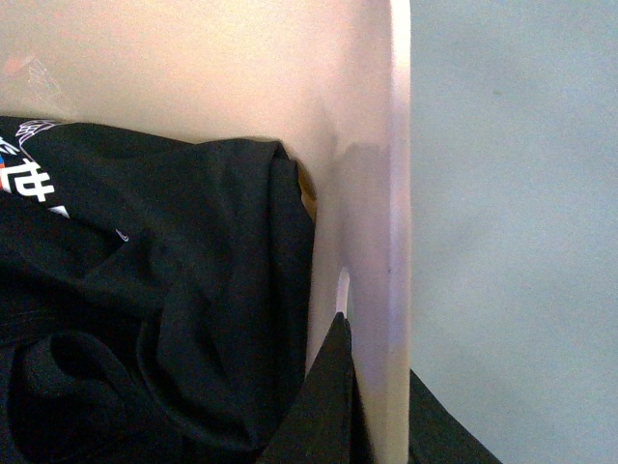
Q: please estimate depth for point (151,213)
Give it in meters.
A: The range from the camera to point (151,213) is 0.199 m.
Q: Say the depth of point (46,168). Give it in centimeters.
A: From the lens, point (46,168) is about 21.8 cm away.
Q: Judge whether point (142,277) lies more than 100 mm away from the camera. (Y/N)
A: Y
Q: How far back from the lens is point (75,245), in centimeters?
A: Point (75,245) sits 21.5 cm from the camera.
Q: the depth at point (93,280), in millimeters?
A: Along the camera's viewing axis, point (93,280) is 200 mm out.
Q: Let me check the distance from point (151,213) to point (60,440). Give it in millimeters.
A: From point (151,213) to point (60,440) it is 118 mm.
